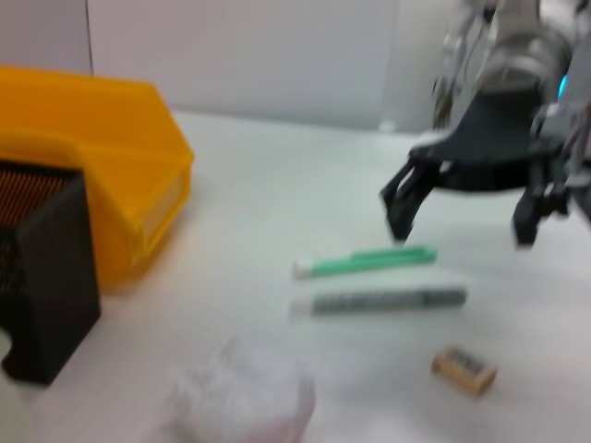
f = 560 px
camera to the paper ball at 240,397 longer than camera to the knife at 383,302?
no
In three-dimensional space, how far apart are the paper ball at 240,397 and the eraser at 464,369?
138 millimetres or so.
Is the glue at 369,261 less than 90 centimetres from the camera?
yes
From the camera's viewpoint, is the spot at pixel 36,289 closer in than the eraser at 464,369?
yes
